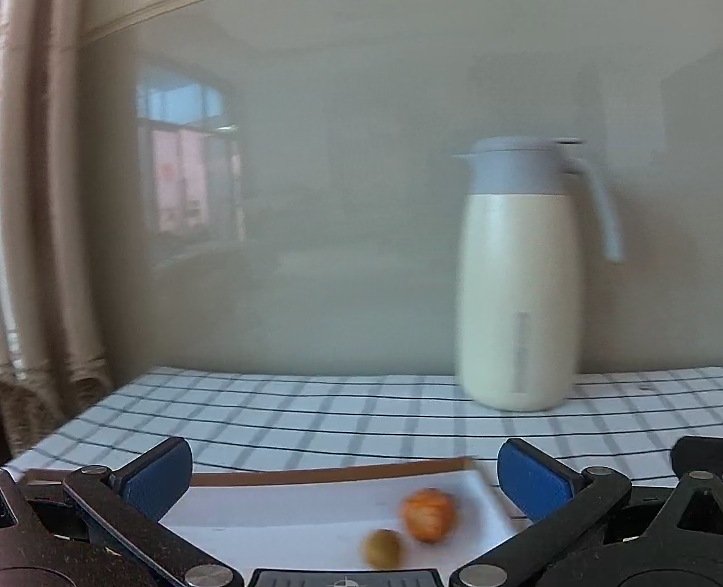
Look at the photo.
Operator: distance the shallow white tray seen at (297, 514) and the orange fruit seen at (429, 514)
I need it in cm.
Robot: 8.9cm
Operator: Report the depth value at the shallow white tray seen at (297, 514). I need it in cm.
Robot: 28.3cm
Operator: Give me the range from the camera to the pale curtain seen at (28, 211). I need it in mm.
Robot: 524mm
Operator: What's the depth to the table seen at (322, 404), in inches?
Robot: 19.4in
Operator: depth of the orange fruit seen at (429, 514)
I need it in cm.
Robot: 25.7cm
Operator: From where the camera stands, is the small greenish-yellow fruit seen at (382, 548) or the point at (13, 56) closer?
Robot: The small greenish-yellow fruit seen at (382, 548)
